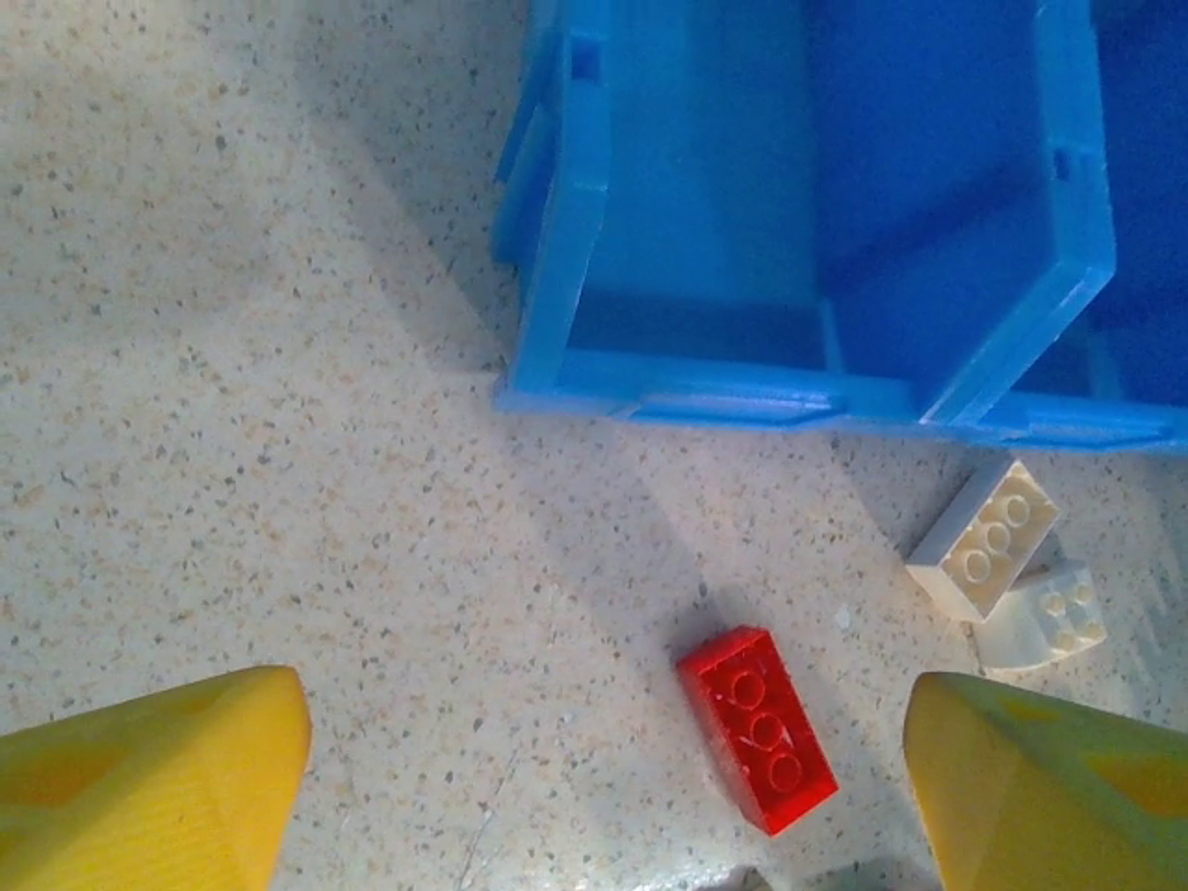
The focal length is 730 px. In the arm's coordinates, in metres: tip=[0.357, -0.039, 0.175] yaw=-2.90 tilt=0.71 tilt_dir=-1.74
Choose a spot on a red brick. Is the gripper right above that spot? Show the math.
Red brick: pixel (756, 728)
Where the gripper would land: (451, 622)
Error right in the picture ≈ 0.105 m
Error up in the picture ≈ -0.037 m
Picture right, in the arm's axes = (cos(yaw), sin(yaw)) = (cos(-2.90), sin(-2.90)) = (-0.971, -0.239)
Picture up, in the arm's axes = (-sin(yaw), cos(yaw)) = (0.239, -0.971)
Move = error right · picture right + error up · picture up = 0.105 · (-0.971, -0.239) + (-0.037) · (0.239, -0.971) = (-0.111, 0.011) m
Target = tip + move = (0.357, -0.039) + (-0.111, 0.011) = (0.246, -0.028) m
Length of the move = √((-0.111)² + 0.011²) = 0.112 m
Lined up (within 0.02 m)? 0.112 ≥ 0.02, so no
